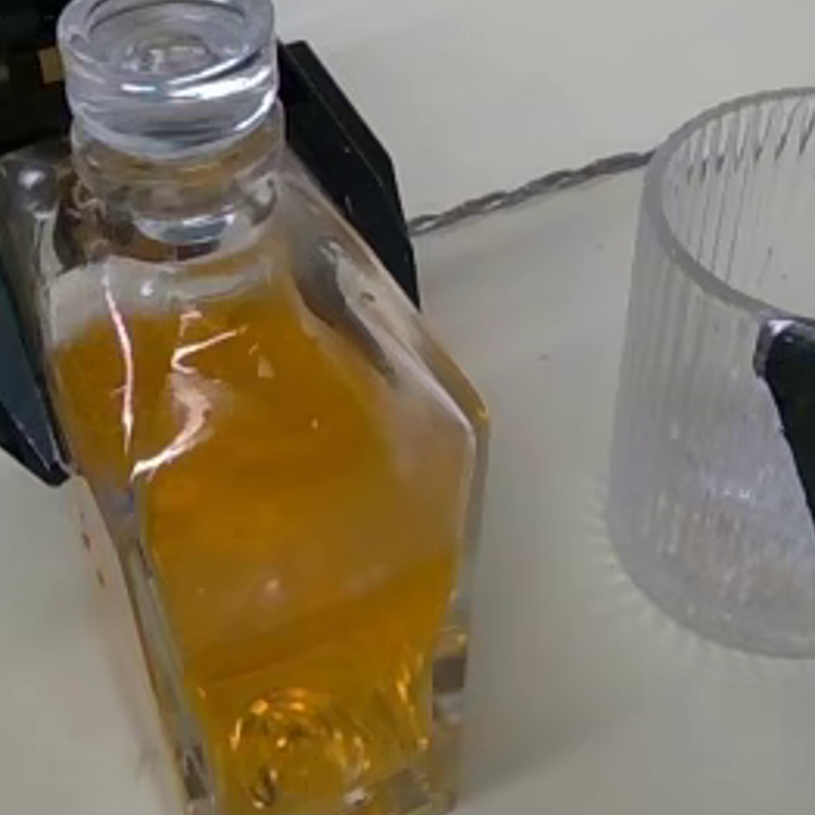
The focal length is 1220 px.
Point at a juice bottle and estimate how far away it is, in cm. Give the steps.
Pixel: (272, 430)
Opposite edges: (80, 473), (447, 356)
Size in pixels = √((447 − 80)² + (473 − 356)²) = 385 px
Physical size ≈ 5.3 cm
Distance = focal length × physical size ÷ size in pixels = 1220 × 5.3 ÷ 385 = 16.8 cm
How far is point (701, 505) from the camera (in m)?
0.23
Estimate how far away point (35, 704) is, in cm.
25.0
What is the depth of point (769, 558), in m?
0.23
